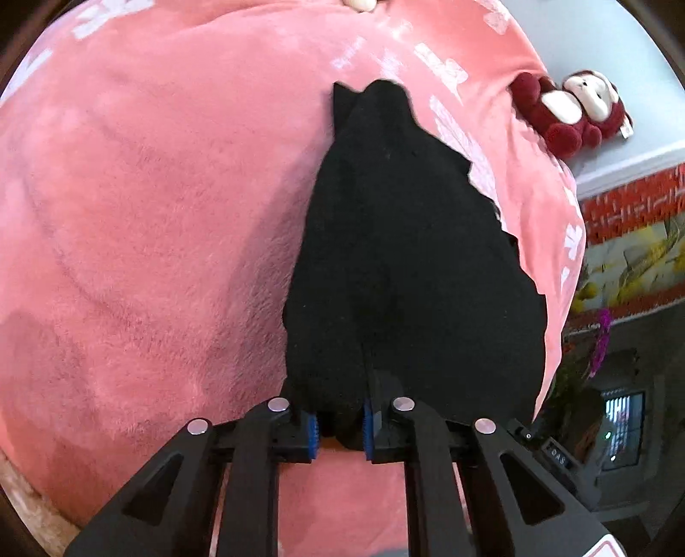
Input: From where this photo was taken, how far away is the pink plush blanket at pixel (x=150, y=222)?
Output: About 0.084 meters.
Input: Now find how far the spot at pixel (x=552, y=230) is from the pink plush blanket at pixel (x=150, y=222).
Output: About 0.819 meters.
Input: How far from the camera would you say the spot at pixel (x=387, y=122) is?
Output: About 0.173 meters.
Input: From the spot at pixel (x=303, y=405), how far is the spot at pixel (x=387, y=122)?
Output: About 0.197 meters.
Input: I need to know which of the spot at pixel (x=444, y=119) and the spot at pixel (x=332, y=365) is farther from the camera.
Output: The spot at pixel (x=444, y=119).
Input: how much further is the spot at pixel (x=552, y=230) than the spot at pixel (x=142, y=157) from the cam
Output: About 0.466 meters.
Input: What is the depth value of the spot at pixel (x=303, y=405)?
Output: About 0.081 meters.
